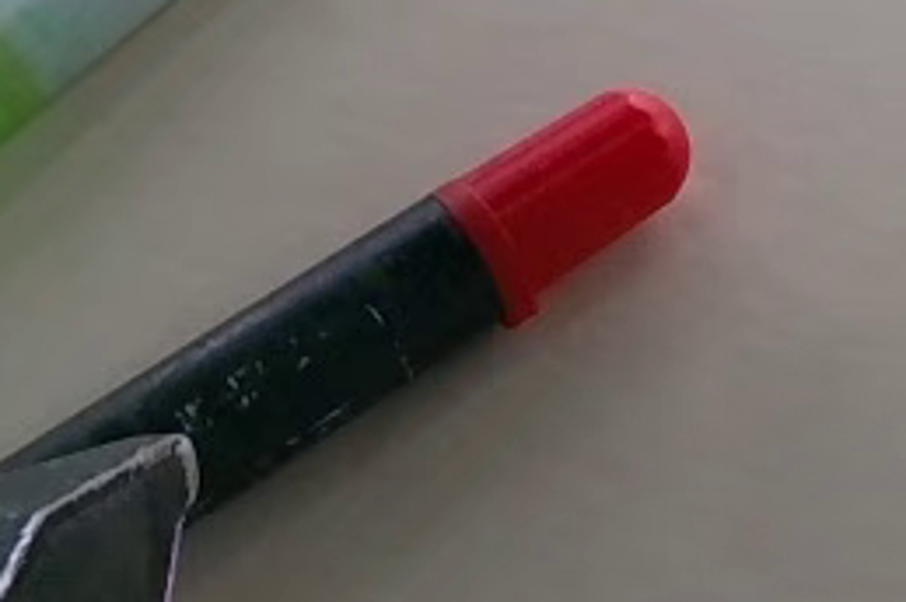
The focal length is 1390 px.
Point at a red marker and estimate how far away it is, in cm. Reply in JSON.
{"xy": [344, 334], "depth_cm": 16.5}
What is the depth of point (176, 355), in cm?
16.8
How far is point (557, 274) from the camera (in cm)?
17.4
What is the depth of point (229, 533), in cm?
16.3
